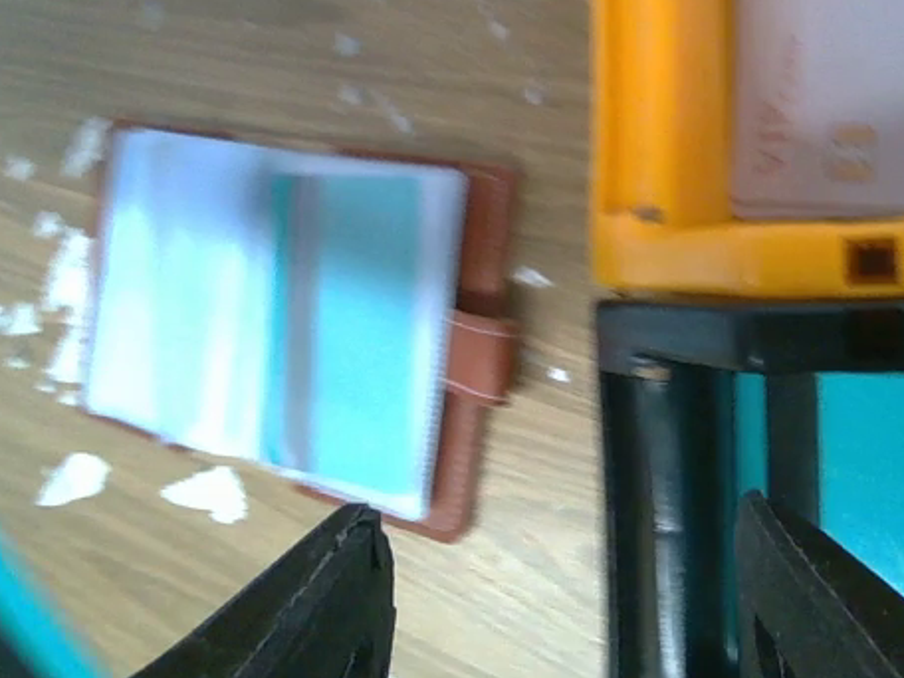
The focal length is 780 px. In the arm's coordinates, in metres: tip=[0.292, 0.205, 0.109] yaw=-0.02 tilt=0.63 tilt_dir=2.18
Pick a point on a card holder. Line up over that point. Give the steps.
Card holder: pixel (484, 336)
Where the gripper would land: (678, 463)
Error right in the image ≈ -0.057 m
Error up in the image ≈ 0.023 m
Image right, in the arm's axes = (cos(yaw), sin(yaw)) = (cos(-0.02), sin(-0.02)) = (1.000, -0.020)
Image up, in the arm's axes = (-sin(yaw), cos(yaw)) = (0.020, 1.000)
Move = error right × image right + error up × image up = -0.057 × (1.000, -0.020) + 0.023 × (0.020, 1.000) = (-0.057, 0.024) m
New position = tip + move = (0.292, 0.205) + (-0.057, 0.024) = (0.235, 0.229) m
Distance to move = √((-0.057)² + 0.024²) = 0.062 m
Lined up before moving (within 0.02 m)? 0.062 ≥ 0.02, so no
